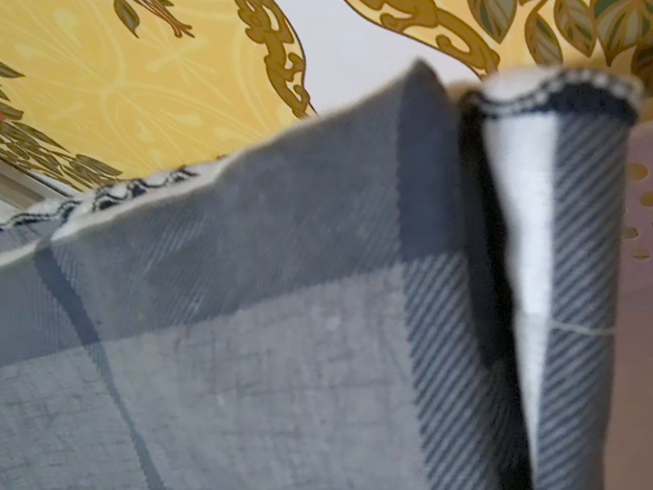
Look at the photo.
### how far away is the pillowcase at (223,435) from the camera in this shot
119 mm

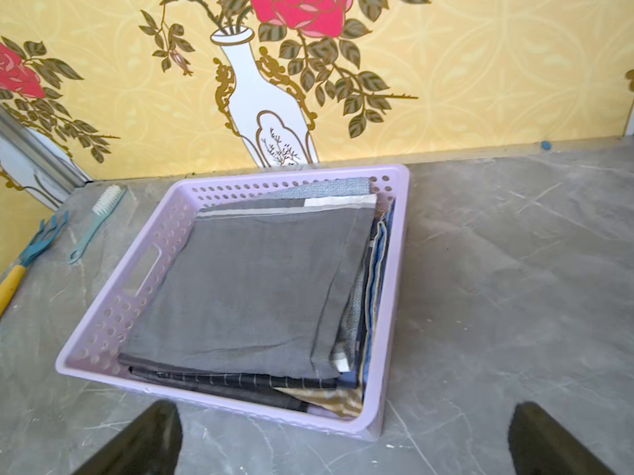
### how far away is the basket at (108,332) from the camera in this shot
425 mm

